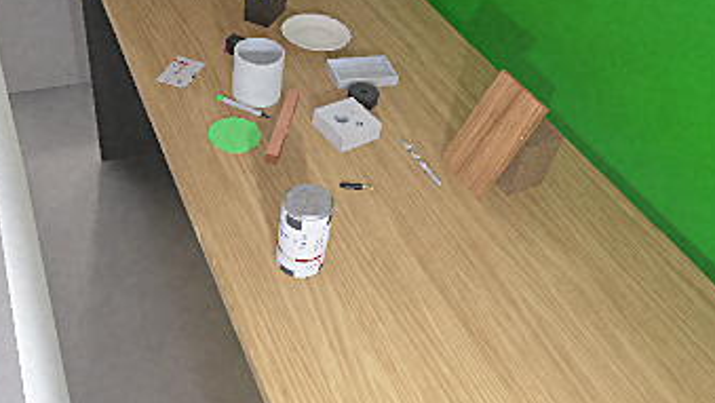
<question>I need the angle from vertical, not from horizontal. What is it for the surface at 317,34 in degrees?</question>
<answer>89</answer>
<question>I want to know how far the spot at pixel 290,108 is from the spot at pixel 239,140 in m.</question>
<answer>0.110</answer>
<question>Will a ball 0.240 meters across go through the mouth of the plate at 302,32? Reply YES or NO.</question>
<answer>NO</answer>
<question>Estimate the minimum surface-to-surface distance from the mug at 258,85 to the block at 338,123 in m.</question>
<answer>0.081</answer>
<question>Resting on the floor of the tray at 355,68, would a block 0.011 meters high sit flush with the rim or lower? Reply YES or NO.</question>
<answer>YES</answer>
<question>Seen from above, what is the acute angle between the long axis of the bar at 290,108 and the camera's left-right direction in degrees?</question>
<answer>83</answer>
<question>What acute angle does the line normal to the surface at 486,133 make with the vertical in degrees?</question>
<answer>67</answer>
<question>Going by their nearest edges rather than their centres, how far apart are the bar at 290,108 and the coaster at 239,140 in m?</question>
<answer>0.019</answer>
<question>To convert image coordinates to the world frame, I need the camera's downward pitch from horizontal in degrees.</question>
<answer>45</answer>
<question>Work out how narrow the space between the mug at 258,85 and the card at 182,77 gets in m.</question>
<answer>0.074</answer>
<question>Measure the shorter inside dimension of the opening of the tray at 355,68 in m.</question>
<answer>0.064</answer>
